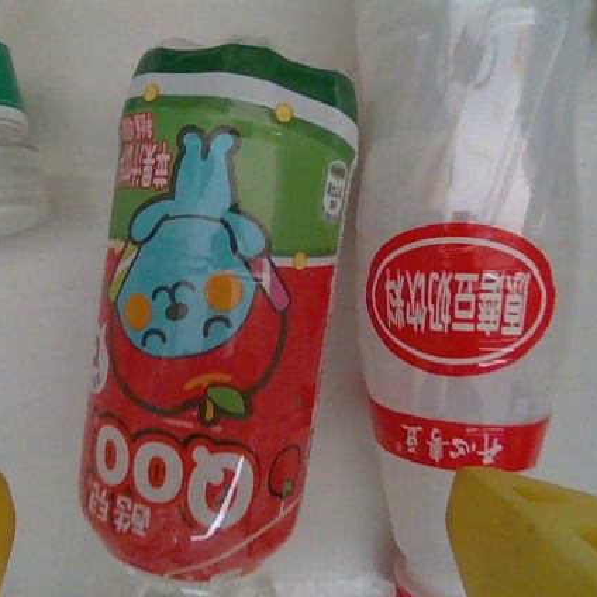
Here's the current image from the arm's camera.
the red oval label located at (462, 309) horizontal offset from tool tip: 6cm to the right
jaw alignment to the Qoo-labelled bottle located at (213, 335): 0cm to the left, 1cm up
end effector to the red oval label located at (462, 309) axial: 5cm
